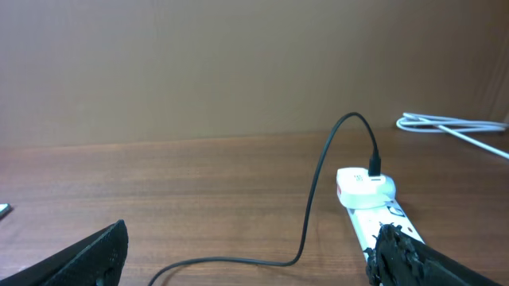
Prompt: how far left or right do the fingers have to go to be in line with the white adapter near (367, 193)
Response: Approximately 14.4 centimeters to the right.

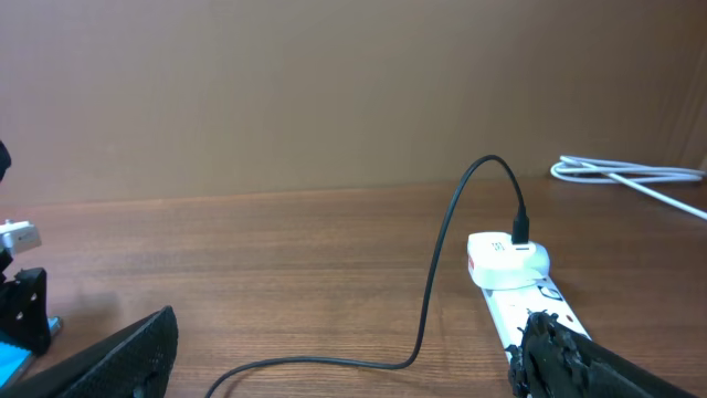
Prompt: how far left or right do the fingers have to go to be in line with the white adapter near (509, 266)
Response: Approximately 14.3 centimeters to the right.

